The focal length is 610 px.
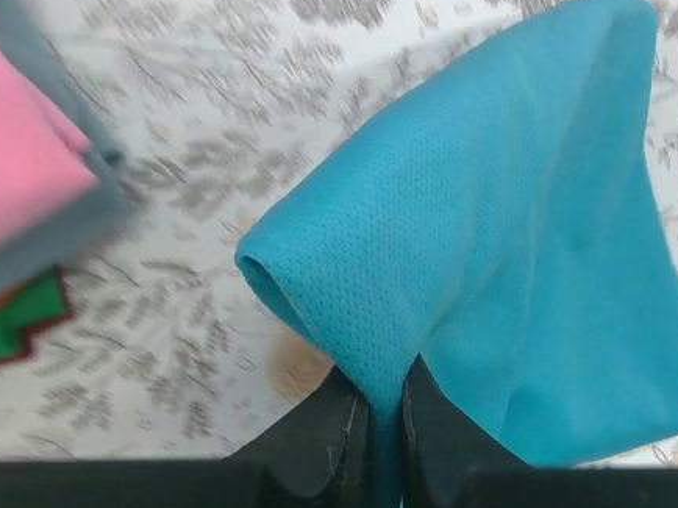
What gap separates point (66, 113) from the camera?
28.0 cm

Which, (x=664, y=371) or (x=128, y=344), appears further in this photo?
(x=128, y=344)

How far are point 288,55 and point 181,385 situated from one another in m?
0.17

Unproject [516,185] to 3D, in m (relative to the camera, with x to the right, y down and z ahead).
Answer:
(0.040, -0.015, 0.135)

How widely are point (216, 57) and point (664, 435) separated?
283 millimetres

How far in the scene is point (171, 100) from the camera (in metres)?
0.31

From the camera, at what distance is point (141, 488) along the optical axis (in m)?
0.03

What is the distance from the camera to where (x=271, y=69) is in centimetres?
31.2

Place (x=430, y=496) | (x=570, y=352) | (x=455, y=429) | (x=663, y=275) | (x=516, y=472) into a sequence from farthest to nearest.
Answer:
(x=663, y=275) → (x=570, y=352) → (x=455, y=429) → (x=430, y=496) → (x=516, y=472)

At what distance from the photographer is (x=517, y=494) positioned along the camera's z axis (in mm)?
36

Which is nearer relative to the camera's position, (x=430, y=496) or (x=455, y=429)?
(x=430, y=496)

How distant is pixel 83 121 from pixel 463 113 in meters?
0.23

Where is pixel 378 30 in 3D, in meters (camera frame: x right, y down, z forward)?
(0.020, -0.111, 0.310)

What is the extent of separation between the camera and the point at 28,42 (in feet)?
0.98

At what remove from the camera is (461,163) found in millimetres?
121

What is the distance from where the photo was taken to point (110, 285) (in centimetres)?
30.7

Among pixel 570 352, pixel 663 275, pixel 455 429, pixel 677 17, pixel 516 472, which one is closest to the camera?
pixel 516 472

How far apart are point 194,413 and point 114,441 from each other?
0.134ft

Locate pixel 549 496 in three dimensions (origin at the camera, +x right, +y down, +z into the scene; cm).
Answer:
(1.2, 1.3, 3.2)

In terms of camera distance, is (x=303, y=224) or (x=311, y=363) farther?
(x=311, y=363)

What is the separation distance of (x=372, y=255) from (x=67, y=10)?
284 millimetres

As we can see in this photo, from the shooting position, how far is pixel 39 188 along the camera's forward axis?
224mm

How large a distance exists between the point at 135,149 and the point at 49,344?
0.10m
